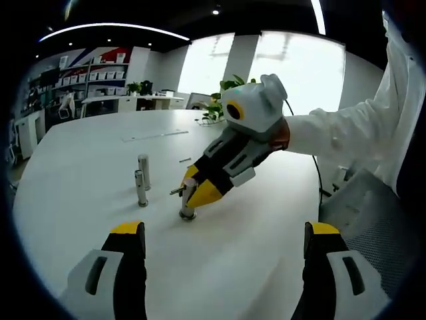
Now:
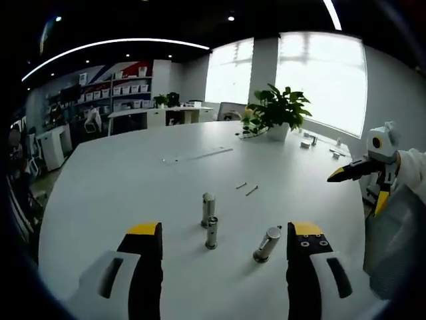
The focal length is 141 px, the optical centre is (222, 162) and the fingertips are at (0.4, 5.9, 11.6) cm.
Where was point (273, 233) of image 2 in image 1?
[188, 182]
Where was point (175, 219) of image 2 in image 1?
[120, 184]
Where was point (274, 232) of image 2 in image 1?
[189, 181]
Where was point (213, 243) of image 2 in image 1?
[143, 200]
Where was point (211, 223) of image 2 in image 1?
[136, 177]
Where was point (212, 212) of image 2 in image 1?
[144, 170]
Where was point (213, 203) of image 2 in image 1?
[145, 161]
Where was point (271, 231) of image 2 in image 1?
[187, 183]
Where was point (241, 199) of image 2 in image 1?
[183, 169]
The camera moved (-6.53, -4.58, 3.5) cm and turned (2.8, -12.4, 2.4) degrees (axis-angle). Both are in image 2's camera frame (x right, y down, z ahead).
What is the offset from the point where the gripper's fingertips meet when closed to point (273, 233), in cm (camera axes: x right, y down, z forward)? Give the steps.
Same point in image 1: (188, 182)
Lens distortion: too large to triangulate
Depth by eye ~ 15.1 cm
Right of the camera ~ 6.3 cm
Down from the camera ~ 8.6 cm
Offset = (right, down, depth) - fingertips = (6.3, 8.6, 15.1) - (0.4, 5.9, 11.6) = (5.9, 2.7, 3.5) cm
Between the fingers? no
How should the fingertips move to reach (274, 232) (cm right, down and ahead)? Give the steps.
Same point in image 1: (189, 181)
Lens distortion: too large to triangulate
Depth by eye ~ 15.1 cm
Right of the camera ~ 6.4 cm
Down from the camera ~ 8.5 cm
Offset = (right, down, depth) - fingertips = (6.4, 8.5, 15.1) - (0.4, 5.9, 11.6) = (6.0, 2.6, 3.5) cm
Between the fingers? no
